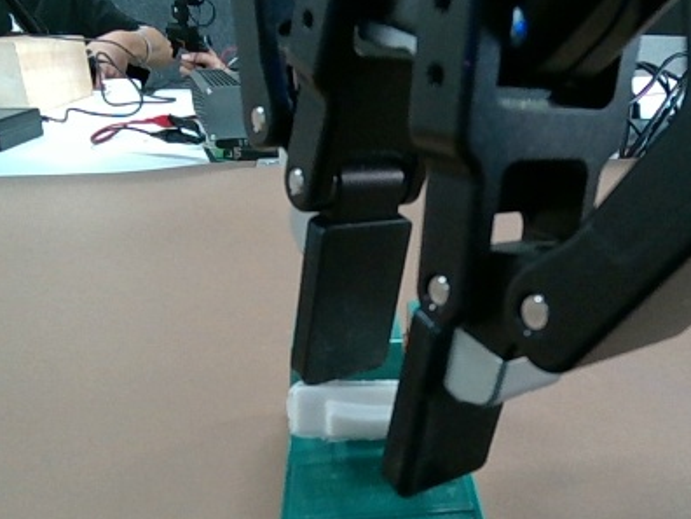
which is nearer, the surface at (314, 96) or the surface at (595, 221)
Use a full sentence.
Out of the surface at (314, 96) and the surface at (595, 221), closest to the camera is the surface at (595, 221).
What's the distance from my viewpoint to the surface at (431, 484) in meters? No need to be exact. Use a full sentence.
Measured from the camera, the surface at (431, 484) is 0.13 meters away.
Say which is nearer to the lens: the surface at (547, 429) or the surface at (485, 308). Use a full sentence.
When the surface at (547, 429) and the surface at (485, 308) are compared by distance to the camera, the closer is the surface at (485, 308).
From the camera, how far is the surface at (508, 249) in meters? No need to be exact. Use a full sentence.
Looking through the camera, the surface at (508, 249) is about 0.11 meters away.
